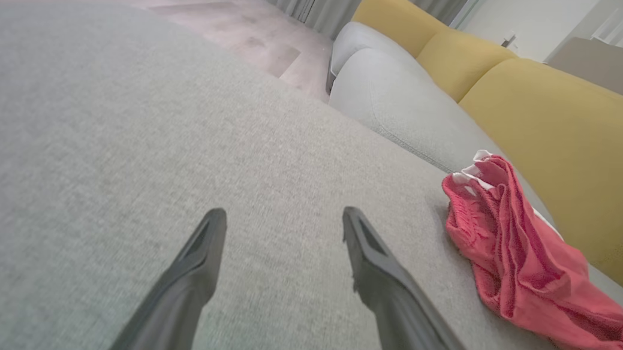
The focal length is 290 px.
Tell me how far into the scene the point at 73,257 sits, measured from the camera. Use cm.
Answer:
approximately 11.0 centimetres
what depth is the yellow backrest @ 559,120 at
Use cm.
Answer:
approximately 97.3 centimetres
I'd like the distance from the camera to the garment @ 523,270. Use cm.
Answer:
approximately 20.5 centimetres
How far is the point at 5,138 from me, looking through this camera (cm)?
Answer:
approximately 13.0 centimetres
